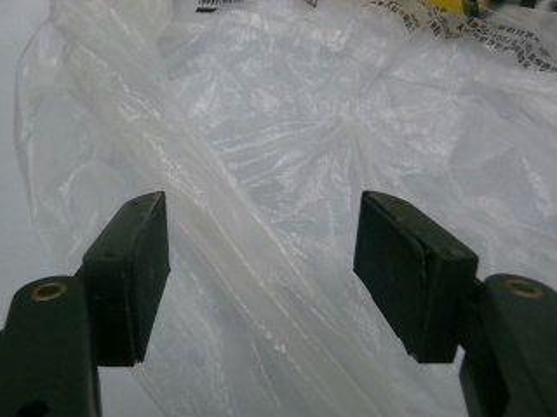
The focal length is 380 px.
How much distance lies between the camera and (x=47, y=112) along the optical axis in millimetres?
188

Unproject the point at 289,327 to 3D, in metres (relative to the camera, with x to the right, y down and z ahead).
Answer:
(0.004, 0.043, 0.136)

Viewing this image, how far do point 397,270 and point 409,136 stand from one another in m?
0.100

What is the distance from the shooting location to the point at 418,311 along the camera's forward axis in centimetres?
7.7

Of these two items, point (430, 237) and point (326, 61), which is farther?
point (326, 61)

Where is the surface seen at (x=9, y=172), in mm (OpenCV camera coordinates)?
(-133, -18, 174)

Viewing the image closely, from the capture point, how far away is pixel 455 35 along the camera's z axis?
19.0 cm

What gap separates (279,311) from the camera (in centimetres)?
13.9

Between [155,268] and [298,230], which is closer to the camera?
[155,268]

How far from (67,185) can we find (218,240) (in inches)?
3.25

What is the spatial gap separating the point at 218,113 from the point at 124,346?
0.133m

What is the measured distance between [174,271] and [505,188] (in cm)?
13.2

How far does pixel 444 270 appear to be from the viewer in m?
0.073

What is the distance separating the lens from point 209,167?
166mm

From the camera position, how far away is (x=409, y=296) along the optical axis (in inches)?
3.17

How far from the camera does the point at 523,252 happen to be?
14.2 cm

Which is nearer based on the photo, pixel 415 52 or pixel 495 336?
pixel 495 336
